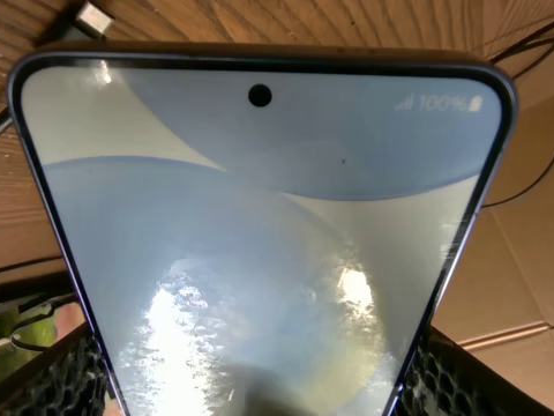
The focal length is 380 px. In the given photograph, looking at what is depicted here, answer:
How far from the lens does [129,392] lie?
8.9 cm

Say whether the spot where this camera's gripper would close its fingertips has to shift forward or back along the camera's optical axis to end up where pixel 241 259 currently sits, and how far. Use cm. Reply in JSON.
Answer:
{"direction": "back", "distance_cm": 2.6}

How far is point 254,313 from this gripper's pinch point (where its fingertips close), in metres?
0.022

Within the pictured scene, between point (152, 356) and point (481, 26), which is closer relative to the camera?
point (152, 356)

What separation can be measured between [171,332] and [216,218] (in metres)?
0.031

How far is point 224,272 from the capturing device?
7.1 centimetres

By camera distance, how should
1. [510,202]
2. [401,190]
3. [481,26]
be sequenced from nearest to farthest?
[401,190] < [481,26] < [510,202]

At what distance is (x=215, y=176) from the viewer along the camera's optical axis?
0.060m

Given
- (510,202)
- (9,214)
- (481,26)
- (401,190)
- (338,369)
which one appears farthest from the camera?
(510,202)

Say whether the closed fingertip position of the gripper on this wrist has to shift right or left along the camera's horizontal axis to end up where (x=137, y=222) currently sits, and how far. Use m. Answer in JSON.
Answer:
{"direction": "left", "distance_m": 0.020}

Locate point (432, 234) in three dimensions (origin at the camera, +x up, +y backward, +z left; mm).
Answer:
(-5, -67, -27)

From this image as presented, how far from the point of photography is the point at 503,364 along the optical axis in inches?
33.46

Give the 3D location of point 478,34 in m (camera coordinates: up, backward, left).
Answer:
(0.113, -0.247, -0.131)

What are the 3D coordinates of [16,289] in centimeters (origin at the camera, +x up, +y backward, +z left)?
(-9.3, -41.6, 29.8)

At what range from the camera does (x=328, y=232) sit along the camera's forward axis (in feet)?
0.218

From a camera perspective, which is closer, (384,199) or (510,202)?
(384,199)

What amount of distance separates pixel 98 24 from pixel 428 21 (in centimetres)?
16.8

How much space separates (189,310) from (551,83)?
0.707m

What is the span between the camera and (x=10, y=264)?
0.315 m

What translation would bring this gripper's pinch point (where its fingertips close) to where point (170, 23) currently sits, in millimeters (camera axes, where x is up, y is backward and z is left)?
(94, -26, 31)

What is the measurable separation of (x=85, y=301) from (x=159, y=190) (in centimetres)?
3.2

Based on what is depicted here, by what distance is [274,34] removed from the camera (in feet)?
0.498

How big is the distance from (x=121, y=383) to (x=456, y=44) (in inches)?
10.60

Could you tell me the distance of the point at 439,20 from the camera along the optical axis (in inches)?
7.99

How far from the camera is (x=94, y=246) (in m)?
0.067

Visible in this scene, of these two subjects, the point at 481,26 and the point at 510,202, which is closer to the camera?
the point at 481,26
